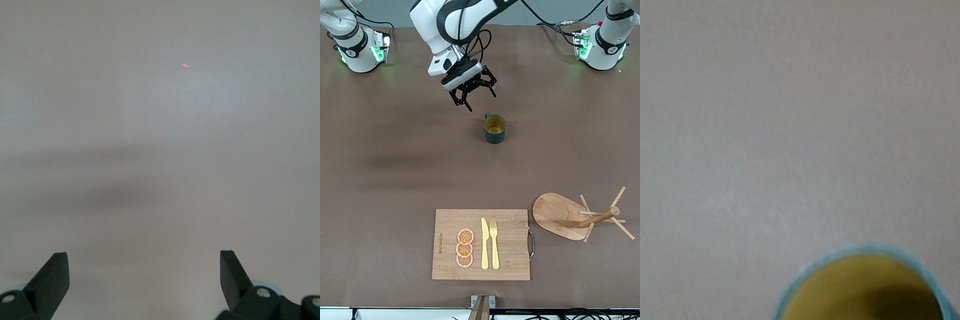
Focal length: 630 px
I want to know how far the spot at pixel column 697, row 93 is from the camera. 50.2 cm
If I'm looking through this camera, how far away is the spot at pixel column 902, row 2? 45.7 cm
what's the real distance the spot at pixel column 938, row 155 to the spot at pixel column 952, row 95 4.4 cm
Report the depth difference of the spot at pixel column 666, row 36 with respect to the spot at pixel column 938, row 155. 15.4 cm
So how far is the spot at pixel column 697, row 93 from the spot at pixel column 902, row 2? 17.3 cm
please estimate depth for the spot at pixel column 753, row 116 46.8 cm
